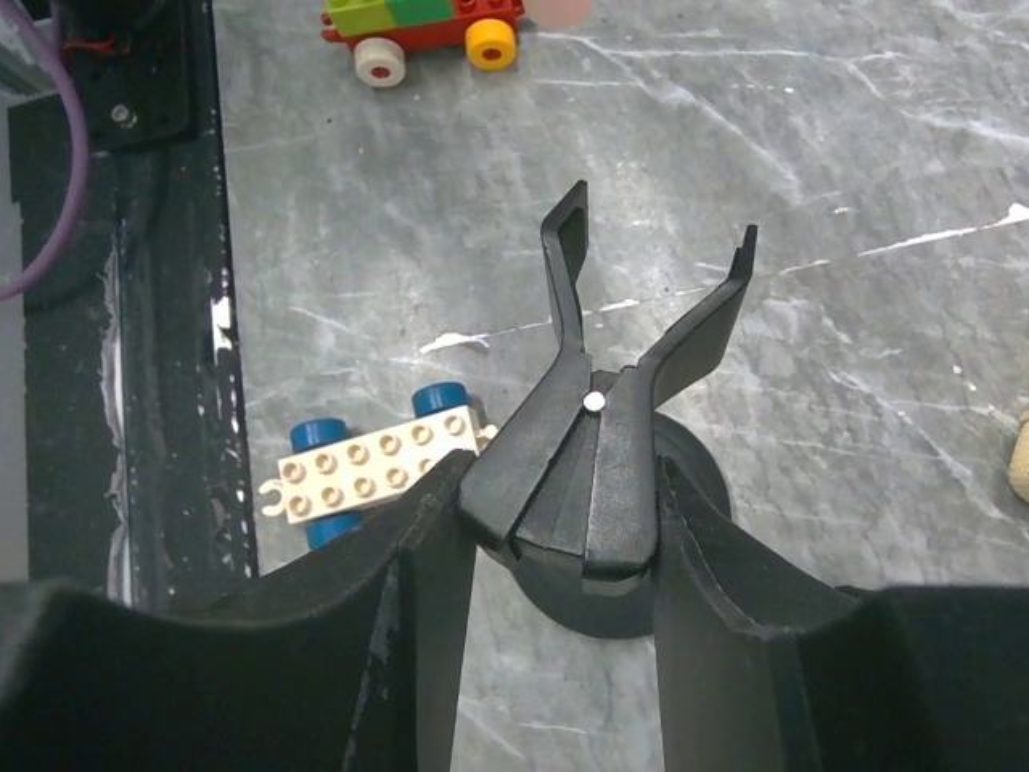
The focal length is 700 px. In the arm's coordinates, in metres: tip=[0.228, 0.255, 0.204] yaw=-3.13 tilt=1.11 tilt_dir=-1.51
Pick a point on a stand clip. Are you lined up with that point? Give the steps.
Stand clip: pixel (603, 443)
Going straight down, the gripper lands at: (563, 470)
Offset right in the picture ≈ 0.010 m
Offset up in the picture ≈ 0.002 m
Picture right, in the arm's axes = (cos(yaw), sin(yaw)) = (cos(-3.13), sin(-3.13)) = (-1.000, -0.012)
Picture up, in the arm's axes = (-sin(yaw), cos(yaw)) = (0.012, -1.000)
Move = offset right × picture right + offset up × picture up = 0.010 × (-1.000, -0.012) + 0.002 × (0.012, -1.000) = (-0.010, -0.002) m
Goal = tip + move = (0.228, 0.255) + (-0.010, -0.002) = (0.218, 0.253) m
Distance to move = √((-0.010)² + (-0.002)²) = 0.010 m
Lined up (within 0.02 m)? 0.010 < 0.02, so yes
